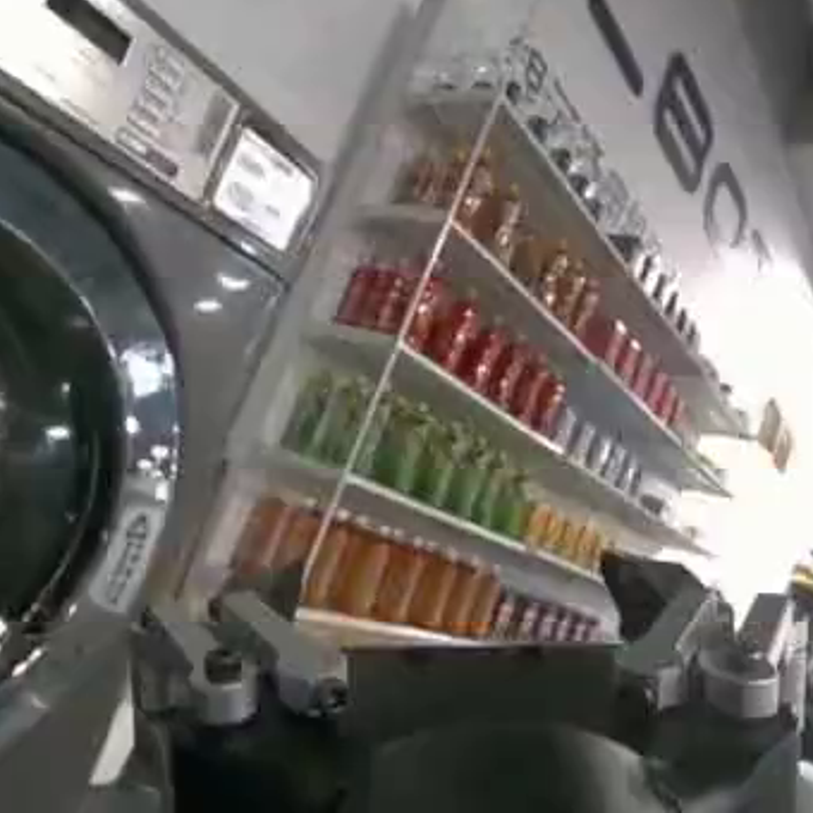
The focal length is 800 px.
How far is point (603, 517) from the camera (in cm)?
329.9
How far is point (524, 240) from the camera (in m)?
2.432
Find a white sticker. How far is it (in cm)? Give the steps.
Pixel: (123, 567)
Opposite edges: (107, 609), (149, 505)
Size in pixels = √((149 − 107)² + (609 − 505)²) = 112 px
Real size ≈ 10.5 cm
Distance from the camera = focal length × real size / size in pixels = 800 × 10.5 / 112 = 75.0 cm
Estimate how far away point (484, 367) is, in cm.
229.0
